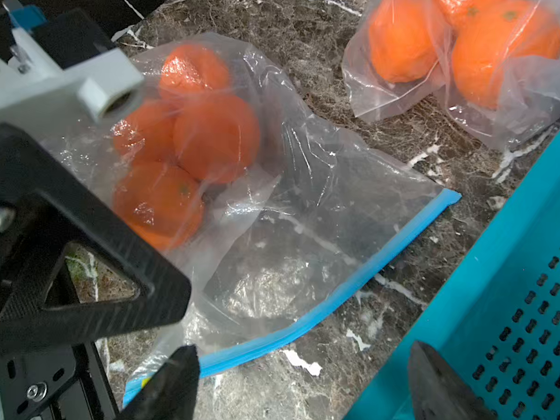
**Question:** In this image, how far are the gripper's fingertips from the orange at pixel (517, 27), in millimetres? Just the number.
**Answer:** 262

**Question:** Is 270 millimetres more than the distance from the fingertips to the blue zip strip at pixel (233, 356)?
**Answer:** yes

